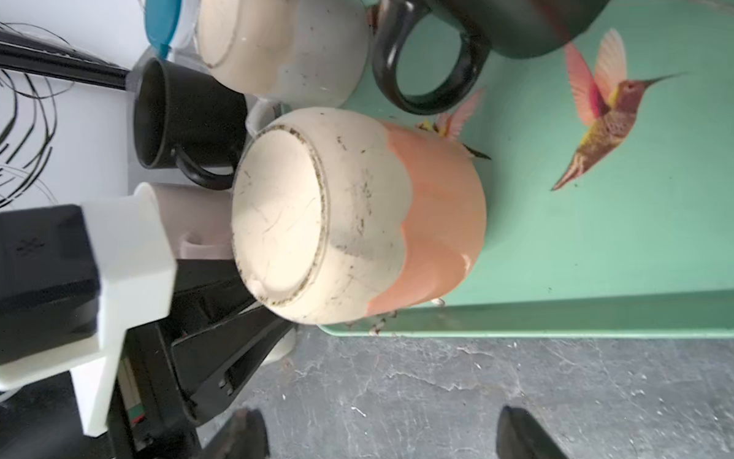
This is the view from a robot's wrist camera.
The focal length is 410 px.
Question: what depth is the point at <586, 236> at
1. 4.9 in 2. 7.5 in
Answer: 2. 7.5 in

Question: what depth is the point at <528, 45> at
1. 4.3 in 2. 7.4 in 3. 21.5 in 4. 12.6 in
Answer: 2. 7.4 in

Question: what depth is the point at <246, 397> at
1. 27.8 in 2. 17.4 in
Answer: 2. 17.4 in

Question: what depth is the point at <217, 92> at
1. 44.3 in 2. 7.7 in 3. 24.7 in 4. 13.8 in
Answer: 4. 13.8 in

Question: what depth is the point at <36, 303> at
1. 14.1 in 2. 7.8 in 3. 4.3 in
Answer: 3. 4.3 in

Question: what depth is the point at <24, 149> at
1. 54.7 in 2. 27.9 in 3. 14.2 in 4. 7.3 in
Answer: 2. 27.9 in

